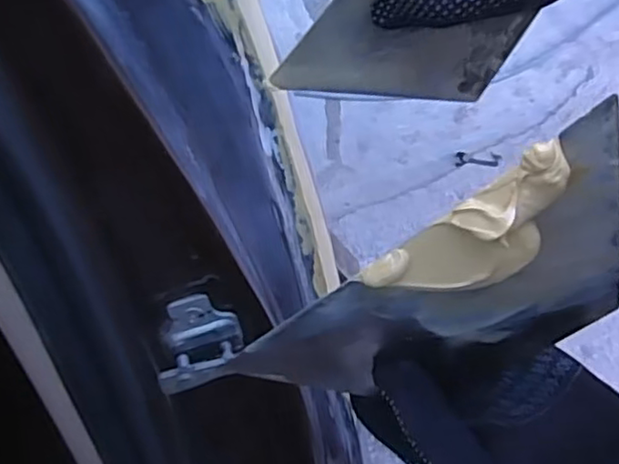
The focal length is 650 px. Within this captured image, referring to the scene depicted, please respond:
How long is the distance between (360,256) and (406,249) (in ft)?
4.127

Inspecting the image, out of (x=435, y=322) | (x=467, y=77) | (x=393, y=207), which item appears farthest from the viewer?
(x=393, y=207)

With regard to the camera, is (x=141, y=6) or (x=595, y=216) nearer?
(x=595, y=216)

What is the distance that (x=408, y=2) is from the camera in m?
0.295

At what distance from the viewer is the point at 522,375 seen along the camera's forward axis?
31.3 cm

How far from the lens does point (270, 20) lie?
209.4 centimetres

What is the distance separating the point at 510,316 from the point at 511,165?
1465 mm

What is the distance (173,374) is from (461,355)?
17.3 cm

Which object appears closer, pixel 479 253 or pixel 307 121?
pixel 479 253

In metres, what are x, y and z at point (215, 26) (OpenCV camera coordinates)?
(-0.048, -0.105, 0.334)

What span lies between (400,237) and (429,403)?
1.284m

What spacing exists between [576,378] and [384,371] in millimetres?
98

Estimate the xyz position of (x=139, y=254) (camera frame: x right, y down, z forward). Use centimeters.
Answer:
(-9.2, 1.2, 35.2)

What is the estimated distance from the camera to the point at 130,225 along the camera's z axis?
34.1 cm

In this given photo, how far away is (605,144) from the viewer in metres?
0.222

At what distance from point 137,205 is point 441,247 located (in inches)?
6.74

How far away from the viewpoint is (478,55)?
368 millimetres

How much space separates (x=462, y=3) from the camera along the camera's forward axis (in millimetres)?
287

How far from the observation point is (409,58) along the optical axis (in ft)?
1.142

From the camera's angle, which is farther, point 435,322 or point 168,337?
point 168,337

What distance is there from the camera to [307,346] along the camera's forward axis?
0.906 ft

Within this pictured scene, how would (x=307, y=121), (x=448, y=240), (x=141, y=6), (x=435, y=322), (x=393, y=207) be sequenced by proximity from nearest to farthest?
(x=448, y=240)
(x=435, y=322)
(x=141, y=6)
(x=393, y=207)
(x=307, y=121)

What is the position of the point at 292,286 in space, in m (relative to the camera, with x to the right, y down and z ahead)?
(-0.012, 0.038, 0.447)
